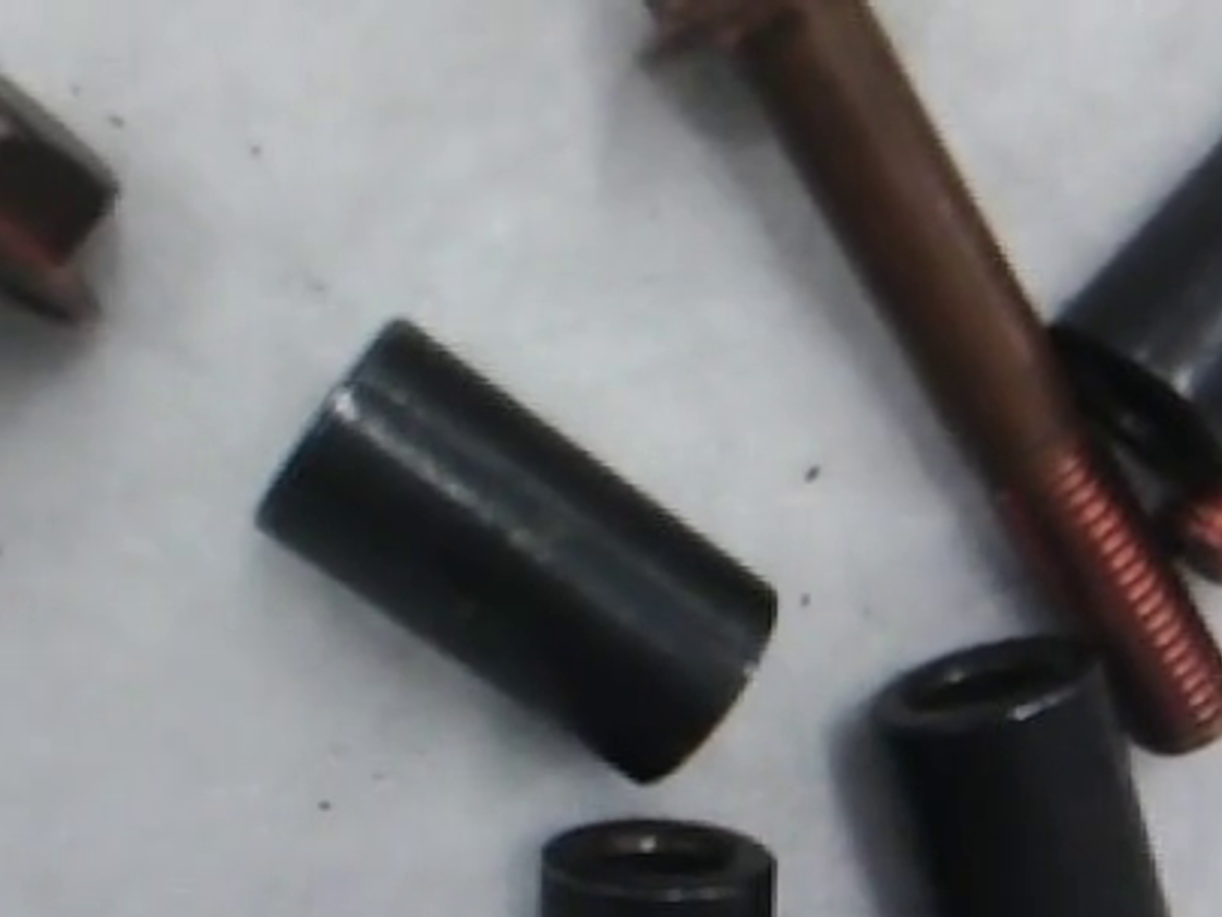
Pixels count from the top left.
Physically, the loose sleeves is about 0.035 m in length.
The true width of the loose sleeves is 0.017 m.
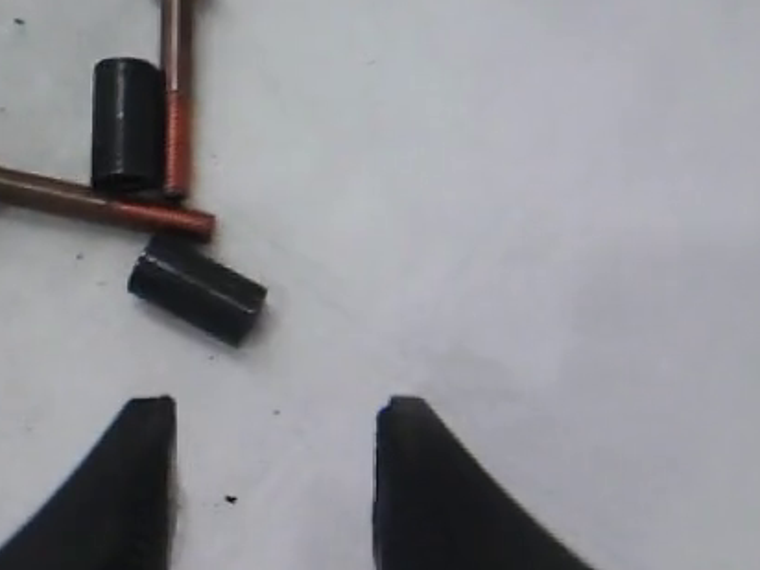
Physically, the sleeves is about 0.036 m in length.
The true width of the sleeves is 0.018 m.
